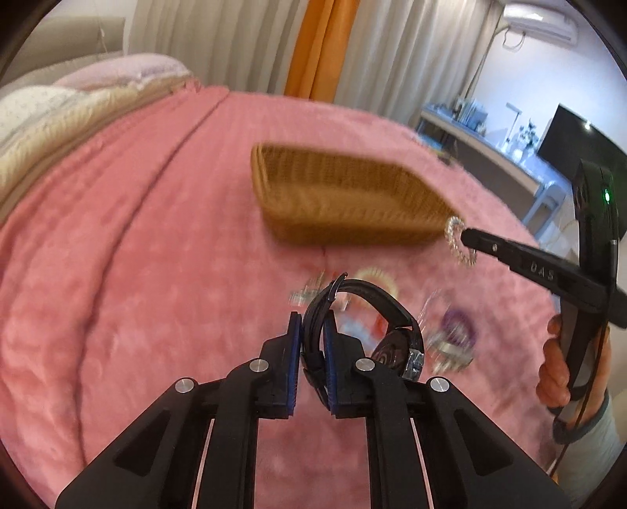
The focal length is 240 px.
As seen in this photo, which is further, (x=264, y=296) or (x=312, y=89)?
(x=312, y=89)

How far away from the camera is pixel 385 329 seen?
214 millimetres

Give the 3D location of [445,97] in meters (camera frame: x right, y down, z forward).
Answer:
(1.289, -1.588, 1.700)

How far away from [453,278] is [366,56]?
6.707 feet

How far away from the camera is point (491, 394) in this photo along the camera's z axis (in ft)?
0.568

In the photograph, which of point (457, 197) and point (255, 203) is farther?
point (457, 197)

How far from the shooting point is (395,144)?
788mm

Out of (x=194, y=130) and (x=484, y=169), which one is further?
(x=484, y=169)

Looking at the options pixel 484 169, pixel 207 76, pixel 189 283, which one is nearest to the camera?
pixel 189 283

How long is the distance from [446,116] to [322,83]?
42.23 inches

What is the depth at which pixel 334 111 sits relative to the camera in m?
1.031

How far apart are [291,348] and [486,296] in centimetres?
32.9

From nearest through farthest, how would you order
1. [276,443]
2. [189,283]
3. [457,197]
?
[276,443]
[189,283]
[457,197]

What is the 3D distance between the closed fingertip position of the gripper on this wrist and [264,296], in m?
0.092

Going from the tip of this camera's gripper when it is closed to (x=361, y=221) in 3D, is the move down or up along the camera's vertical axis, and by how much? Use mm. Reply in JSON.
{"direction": "up", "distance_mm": 71}

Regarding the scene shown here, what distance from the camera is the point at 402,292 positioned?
0.835 ft

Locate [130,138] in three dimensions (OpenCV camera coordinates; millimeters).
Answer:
(-403, -266, 365)

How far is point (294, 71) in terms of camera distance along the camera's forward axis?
56.94 inches

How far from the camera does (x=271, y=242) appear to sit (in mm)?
262

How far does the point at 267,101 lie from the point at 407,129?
85.5 cm

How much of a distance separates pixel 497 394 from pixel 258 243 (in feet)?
1.041

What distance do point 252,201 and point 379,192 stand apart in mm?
223

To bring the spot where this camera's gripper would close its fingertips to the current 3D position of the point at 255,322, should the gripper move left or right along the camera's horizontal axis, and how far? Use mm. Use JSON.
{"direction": "left", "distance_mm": 48}

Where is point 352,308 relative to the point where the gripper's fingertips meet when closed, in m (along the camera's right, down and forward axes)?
(0.037, 0.012, 0.093)

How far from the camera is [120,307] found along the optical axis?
0.516ft

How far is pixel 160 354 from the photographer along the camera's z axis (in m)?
0.145

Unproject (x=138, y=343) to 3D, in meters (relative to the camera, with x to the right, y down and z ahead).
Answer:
(-0.137, 0.066, 0.143)
